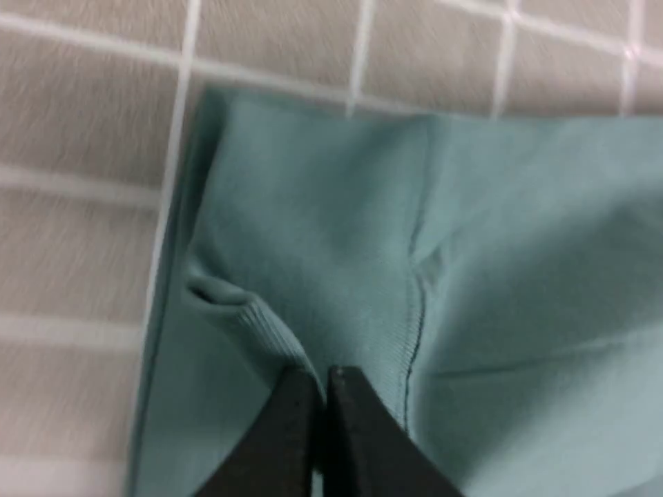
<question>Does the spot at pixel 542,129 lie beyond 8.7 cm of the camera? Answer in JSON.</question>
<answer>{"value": true}</answer>
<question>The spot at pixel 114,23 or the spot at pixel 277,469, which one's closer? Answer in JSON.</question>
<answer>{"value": "spot at pixel 277,469"}</answer>
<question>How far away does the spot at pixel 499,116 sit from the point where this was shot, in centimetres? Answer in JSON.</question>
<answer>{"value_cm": 19.7}</answer>
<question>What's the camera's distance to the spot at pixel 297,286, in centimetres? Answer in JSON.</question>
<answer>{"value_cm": 16.9}</answer>
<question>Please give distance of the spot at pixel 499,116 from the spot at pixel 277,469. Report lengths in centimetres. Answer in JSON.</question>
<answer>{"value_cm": 14.9}</answer>
